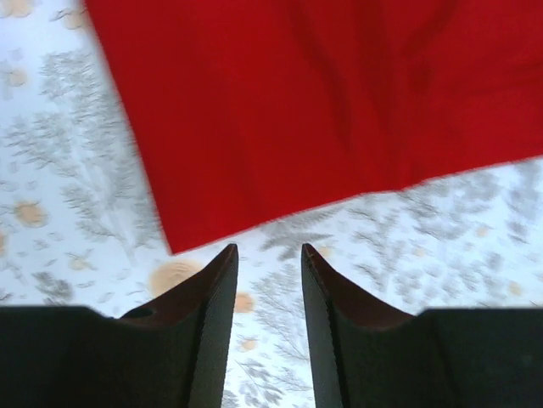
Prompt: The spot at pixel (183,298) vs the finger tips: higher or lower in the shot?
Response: lower

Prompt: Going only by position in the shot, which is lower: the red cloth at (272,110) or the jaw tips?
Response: the jaw tips

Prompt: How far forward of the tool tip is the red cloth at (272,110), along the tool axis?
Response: 12.4 centimetres

